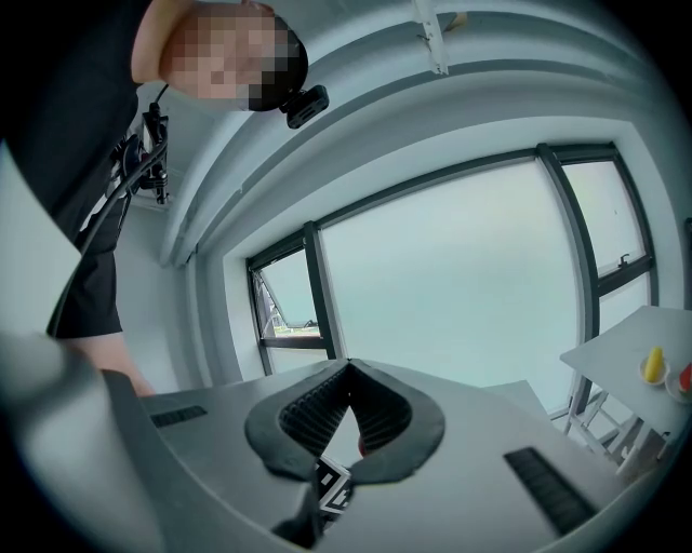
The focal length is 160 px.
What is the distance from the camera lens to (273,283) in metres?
1.601

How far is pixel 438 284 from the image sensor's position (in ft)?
2.773

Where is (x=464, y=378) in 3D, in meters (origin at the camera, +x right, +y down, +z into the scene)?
(0.692, 0.617, 0.756)

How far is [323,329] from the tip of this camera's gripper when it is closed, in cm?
104.3

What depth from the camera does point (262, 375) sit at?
1.407 m

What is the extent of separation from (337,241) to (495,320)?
109.5cm

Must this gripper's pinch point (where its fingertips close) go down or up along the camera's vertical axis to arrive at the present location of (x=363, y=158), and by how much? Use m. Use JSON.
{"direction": "up", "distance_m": 0.606}

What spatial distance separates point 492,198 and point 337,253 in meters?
1.024

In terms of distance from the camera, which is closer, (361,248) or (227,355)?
(361,248)

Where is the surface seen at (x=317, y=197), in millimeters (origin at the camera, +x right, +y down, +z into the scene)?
(-172, -439, 860)

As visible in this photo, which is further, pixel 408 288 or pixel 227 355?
pixel 227 355

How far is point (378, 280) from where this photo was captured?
3.312 ft

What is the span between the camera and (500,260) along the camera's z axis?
0.684 m

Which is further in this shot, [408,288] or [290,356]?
[290,356]

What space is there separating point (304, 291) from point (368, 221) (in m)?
0.811

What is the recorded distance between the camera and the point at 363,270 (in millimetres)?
1056

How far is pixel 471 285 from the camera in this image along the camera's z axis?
760mm

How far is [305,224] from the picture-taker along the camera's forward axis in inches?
45.84

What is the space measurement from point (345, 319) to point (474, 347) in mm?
826

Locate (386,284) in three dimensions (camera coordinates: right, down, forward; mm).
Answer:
(236, 58, 986)

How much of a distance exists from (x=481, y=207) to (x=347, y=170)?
75.2 cm

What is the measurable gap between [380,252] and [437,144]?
2.159ft

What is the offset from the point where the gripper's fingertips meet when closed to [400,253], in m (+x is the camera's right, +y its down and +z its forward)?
(0.320, -0.184, 0.838)

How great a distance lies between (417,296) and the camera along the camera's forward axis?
0.900 metres

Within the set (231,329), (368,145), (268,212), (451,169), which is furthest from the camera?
(231,329)

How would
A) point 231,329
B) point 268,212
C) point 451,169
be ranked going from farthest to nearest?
point 231,329 → point 268,212 → point 451,169

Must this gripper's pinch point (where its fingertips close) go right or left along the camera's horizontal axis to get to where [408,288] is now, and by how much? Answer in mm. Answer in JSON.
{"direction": "right", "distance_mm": 360}
